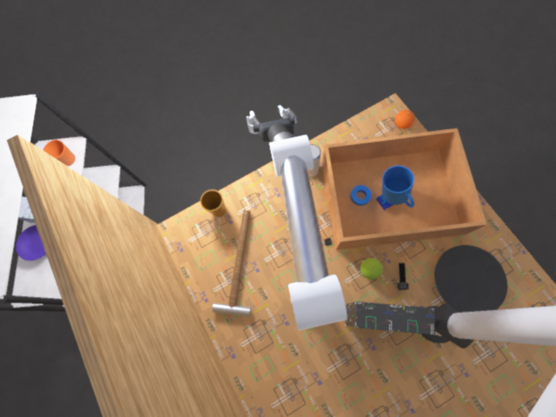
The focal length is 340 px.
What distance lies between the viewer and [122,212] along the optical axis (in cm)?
85.4

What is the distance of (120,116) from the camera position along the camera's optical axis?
2031mm

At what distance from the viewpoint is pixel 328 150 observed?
1.033 metres

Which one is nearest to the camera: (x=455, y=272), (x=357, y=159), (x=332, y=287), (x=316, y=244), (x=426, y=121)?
(x=332, y=287)

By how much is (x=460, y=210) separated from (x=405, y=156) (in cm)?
24.1

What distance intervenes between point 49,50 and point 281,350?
2.451 meters

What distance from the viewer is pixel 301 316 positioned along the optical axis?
505mm

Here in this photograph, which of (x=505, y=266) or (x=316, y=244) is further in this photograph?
(x=505, y=266)

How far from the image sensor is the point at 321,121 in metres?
1.938

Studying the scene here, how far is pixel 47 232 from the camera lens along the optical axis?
50.7 centimetres

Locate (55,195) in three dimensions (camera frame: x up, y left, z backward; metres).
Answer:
(0.021, 0.379, -0.572)

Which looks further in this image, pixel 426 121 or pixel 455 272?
pixel 426 121

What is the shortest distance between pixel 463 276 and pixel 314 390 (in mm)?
539

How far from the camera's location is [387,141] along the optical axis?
1013 mm

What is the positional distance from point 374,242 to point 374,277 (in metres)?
0.102

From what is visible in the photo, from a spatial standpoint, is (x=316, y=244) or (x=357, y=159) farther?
(x=357, y=159)

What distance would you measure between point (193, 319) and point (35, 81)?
2.121 m

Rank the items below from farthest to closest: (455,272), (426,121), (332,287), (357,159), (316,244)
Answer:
1. (426,121)
2. (357,159)
3. (455,272)
4. (316,244)
5. (332,287)

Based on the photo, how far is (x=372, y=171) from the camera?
110.6 cm

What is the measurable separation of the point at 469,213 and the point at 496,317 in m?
0.431

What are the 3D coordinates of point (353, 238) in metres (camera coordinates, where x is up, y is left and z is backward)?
(-0.082, -0.207, -0.925)

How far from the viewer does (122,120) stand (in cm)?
202.3

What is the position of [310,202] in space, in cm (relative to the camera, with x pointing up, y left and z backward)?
(1.0, -6.0, -61.8)
